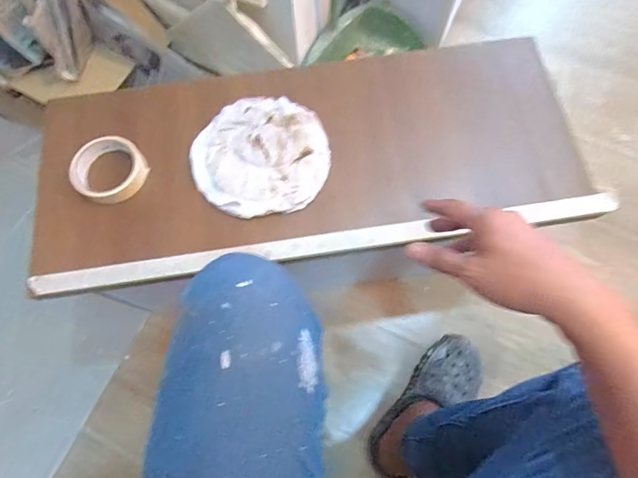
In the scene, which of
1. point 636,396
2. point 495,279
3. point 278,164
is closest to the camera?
point 636,396

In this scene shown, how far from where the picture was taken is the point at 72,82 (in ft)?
2.401

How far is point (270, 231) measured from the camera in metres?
0.521

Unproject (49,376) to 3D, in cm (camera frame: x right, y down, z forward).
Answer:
(-53.8, 27.4, 79.3)

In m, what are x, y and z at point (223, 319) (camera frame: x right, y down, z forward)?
(-0.081, 0.068, 0.334)

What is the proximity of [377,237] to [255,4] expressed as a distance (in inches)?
22.83

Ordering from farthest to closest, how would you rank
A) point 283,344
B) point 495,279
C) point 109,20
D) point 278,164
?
point 109,20, point 278,164, point 283,344, point 495,279

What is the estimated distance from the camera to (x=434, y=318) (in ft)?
2.686

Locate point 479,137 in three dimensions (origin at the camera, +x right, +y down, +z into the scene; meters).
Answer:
(0.219, -0.139, 0.542)

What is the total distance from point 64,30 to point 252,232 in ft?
1.671

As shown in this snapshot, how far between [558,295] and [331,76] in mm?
435

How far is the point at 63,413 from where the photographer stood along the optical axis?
2.516ft

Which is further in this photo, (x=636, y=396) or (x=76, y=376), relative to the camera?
(x=76, y=376)

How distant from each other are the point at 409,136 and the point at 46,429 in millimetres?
849

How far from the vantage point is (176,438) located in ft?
1.063

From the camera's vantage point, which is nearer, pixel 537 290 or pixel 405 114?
pixel 537 290

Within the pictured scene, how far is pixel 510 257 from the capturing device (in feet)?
1.002

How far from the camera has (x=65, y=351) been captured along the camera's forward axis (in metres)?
0.806

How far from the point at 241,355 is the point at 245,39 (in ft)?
2.347

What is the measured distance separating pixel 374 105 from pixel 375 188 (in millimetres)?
125

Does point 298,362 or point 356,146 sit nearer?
point 298,362

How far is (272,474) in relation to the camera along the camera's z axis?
1.070 ft

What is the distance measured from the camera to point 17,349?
816 millimetres
